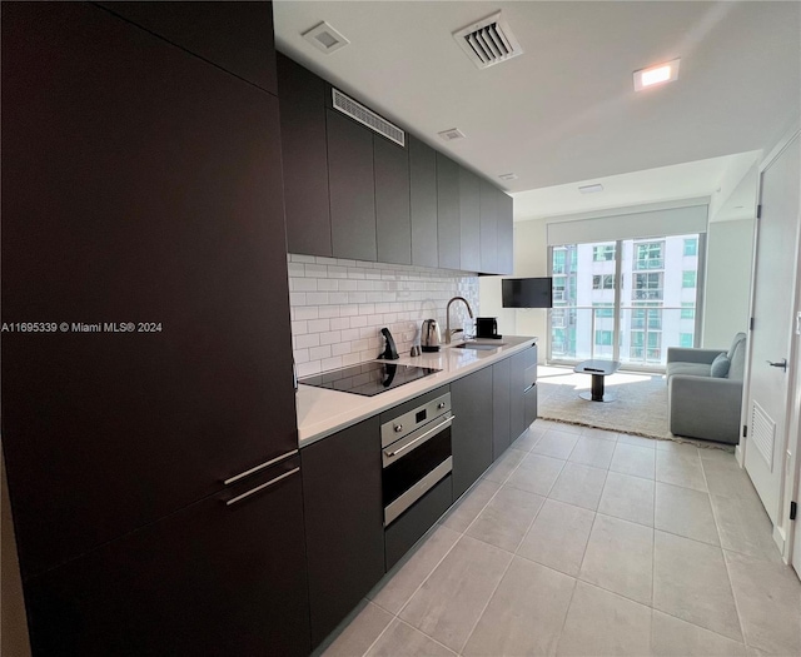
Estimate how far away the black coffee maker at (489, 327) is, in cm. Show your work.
Edges: (475, 334), (500, 335)
Real size: about 25.6 cm
Size in pixels = sqrt((500 - 475)^2 + (335 - 334)^2) = 25 px
Focal length: about 350 px
Depth = focal length * real size / size in pixels = 350 * 25.6 / 25 = 358.4 cm
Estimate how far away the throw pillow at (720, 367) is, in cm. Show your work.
Edges: (721, 353), (721, 378)
Real size: about 24.8 cm
Size in pixels = 378 - 353 = 25 px
Depth = focal length * real size / size in pixels = 350 * 24.8 / 25 = 347.2 cm
